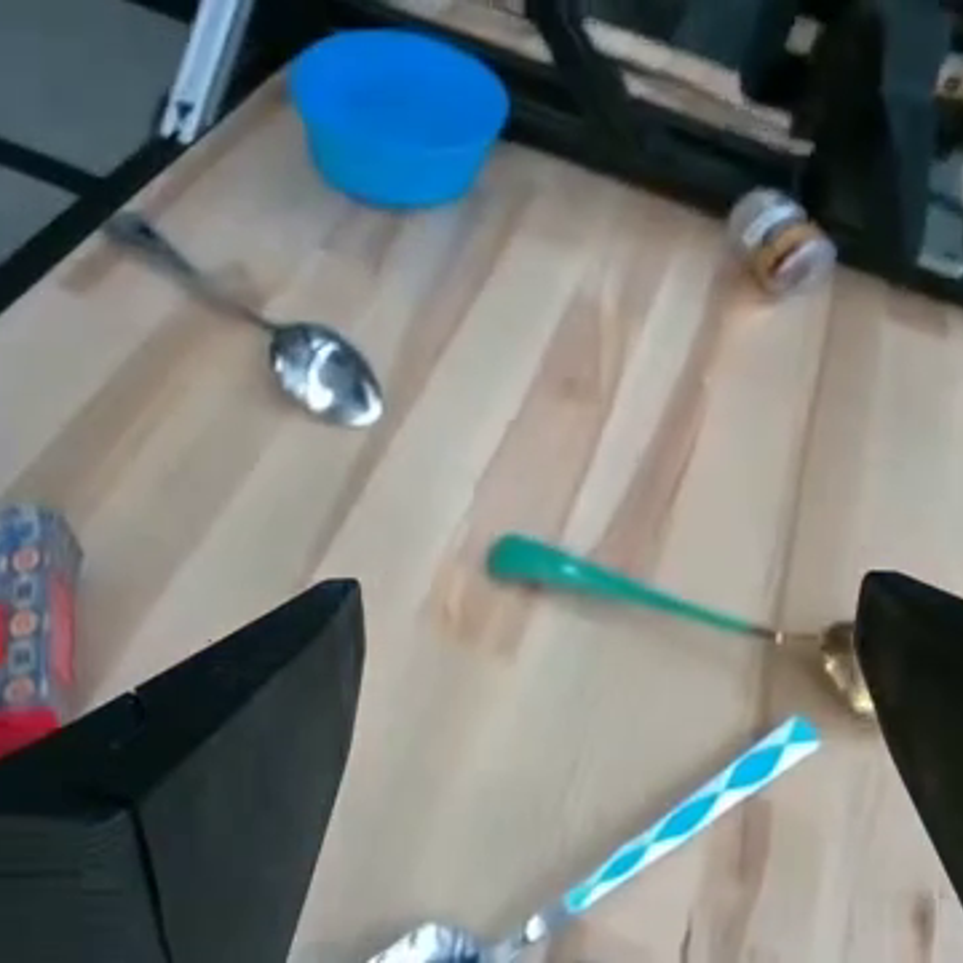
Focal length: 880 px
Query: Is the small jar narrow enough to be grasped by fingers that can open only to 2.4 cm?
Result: no
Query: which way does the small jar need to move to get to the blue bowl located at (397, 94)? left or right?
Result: left
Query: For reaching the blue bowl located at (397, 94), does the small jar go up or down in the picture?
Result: up
